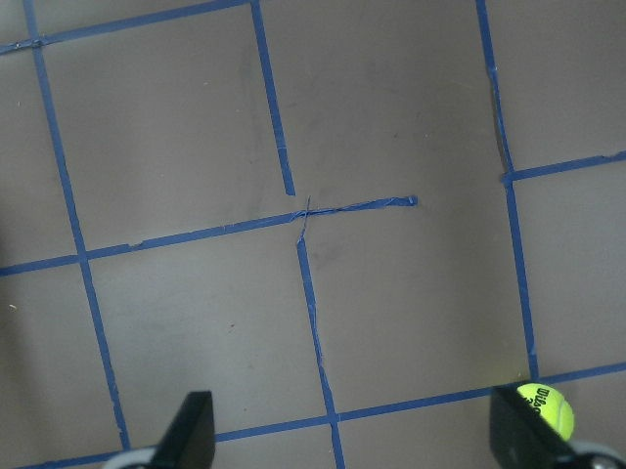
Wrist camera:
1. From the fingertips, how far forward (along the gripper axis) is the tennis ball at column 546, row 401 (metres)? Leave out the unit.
0.306
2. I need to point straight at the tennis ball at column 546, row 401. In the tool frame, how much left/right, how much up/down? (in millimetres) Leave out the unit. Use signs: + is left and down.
[-229, 149]
